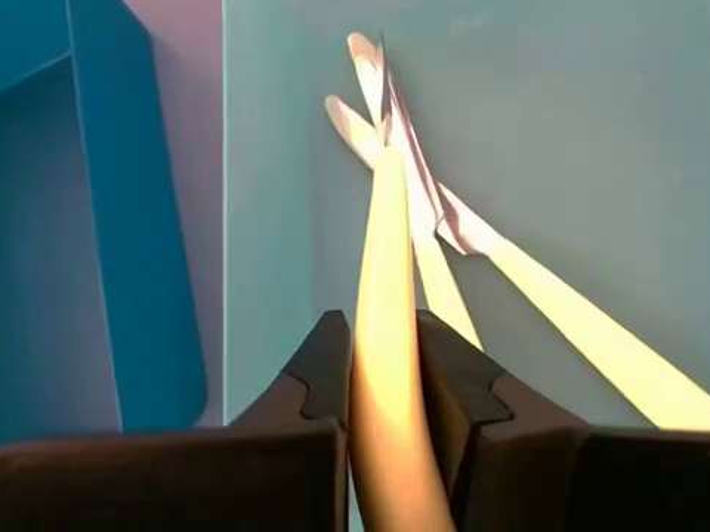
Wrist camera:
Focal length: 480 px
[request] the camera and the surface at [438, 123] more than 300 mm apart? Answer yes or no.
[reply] no
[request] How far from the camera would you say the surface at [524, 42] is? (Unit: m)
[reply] 0.216 m
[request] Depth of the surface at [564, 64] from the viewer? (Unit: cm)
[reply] 21.0 cm
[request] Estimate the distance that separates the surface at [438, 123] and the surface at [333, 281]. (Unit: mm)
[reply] 87 mm
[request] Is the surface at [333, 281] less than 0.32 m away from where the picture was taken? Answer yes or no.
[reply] yes
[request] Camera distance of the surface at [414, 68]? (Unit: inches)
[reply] 9.0 in
